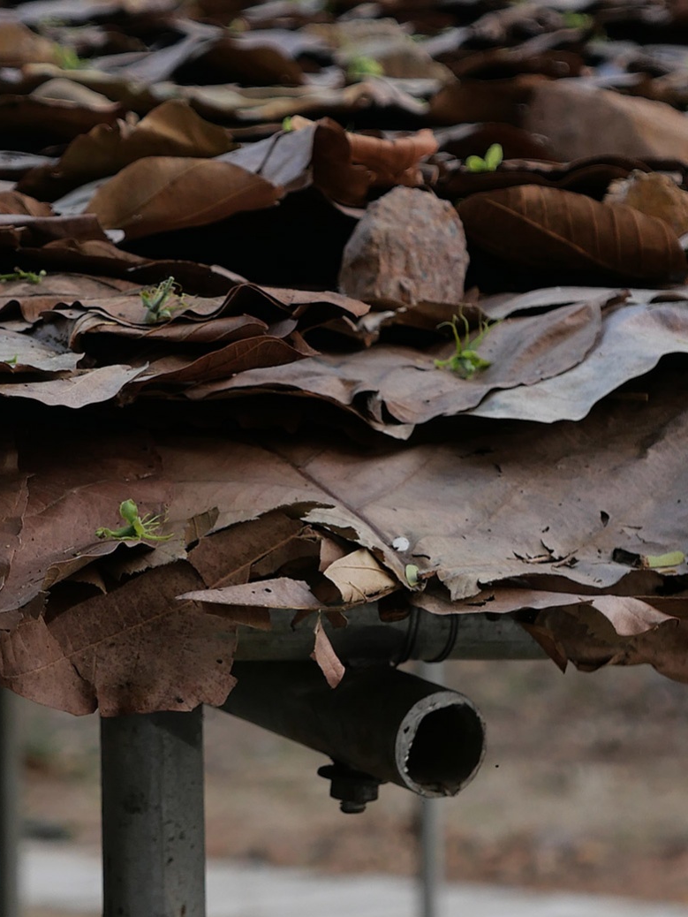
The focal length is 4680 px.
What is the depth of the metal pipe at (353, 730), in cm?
214.0
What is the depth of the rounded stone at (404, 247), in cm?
230.5
